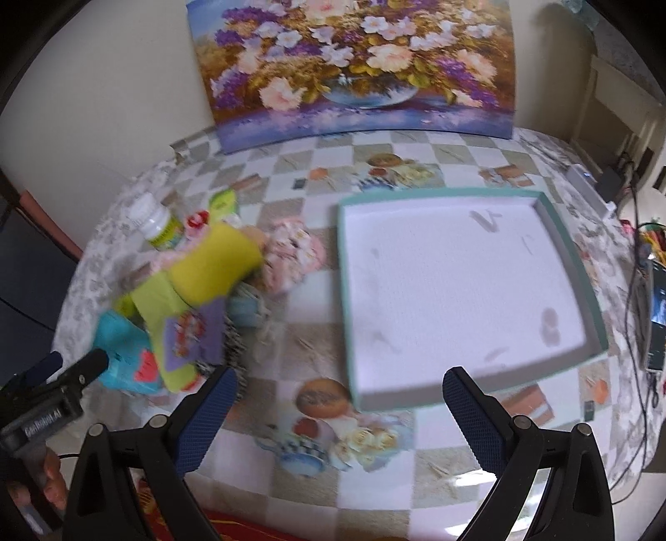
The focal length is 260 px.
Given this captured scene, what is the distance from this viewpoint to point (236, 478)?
196 millimetres

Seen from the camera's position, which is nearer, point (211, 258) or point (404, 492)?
point (404, 492)

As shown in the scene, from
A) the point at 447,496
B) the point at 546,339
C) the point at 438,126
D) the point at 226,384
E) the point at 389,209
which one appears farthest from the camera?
the point at 438,126

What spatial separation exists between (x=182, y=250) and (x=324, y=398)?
289mm

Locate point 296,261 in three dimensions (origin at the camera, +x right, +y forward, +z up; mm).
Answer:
(-44, 267, 33)

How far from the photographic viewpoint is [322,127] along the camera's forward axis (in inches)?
15.98

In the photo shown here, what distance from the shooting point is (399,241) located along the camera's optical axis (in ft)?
0.930

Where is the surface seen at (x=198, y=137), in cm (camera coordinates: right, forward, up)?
(-33.0, 45.9, 36.9)

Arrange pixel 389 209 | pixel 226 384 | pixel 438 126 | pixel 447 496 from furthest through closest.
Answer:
pixel 438 126
pixel 389 209
pixel 447 496
pixel 226 384

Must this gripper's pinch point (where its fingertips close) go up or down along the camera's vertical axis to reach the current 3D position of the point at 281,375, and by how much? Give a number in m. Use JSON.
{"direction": "down", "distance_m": 0.047}

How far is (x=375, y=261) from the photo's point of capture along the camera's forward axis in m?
0.278

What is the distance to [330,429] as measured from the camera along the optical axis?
0.697ft

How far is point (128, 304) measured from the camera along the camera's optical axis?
0.959 ft

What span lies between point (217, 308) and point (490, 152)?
469mm

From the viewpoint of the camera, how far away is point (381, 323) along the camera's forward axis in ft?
0.809

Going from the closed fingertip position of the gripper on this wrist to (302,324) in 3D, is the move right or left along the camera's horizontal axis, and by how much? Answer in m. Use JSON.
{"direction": "left", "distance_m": 0.037}

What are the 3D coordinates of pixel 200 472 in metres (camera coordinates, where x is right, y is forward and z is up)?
(-0.151, 0.200, -0.199)

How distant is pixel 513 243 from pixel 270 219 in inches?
12.78

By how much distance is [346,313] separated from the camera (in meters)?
0.240

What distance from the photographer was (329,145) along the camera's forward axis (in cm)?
39.7

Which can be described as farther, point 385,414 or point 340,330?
point 340,330

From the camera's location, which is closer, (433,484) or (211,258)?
(433,484)

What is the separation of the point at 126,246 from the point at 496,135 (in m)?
0.782

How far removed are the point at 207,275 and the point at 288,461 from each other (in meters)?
0.201

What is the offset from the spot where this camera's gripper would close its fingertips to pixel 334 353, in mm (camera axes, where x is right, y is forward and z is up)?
(-4, 115, -23)

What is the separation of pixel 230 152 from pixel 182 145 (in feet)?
0.575

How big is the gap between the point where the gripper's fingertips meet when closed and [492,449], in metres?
0.086
